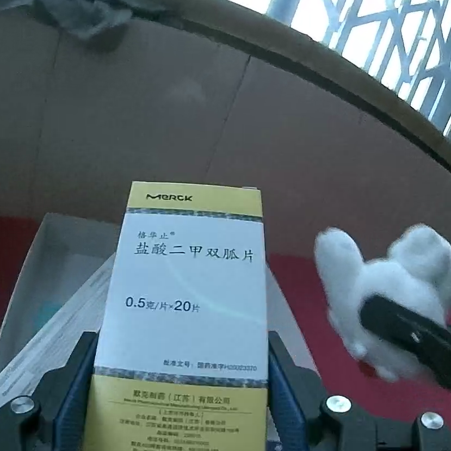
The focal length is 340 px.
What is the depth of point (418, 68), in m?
0.603
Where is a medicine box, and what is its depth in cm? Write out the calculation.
Position in the image: (183, 320)
Opposite edges: (99, 331), (267, 342)
Size in pixels = √((267 - 99)² + (342 - 331)²) = 168 px
Actual size ≈ 5.5 cm
Depth = focal length × actual size / size in pixels = 340 × 5.5 / 168 = 11.1 cm
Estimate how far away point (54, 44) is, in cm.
26.2
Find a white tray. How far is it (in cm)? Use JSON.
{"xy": [24, 278], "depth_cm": 25.8}
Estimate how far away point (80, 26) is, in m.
0.247
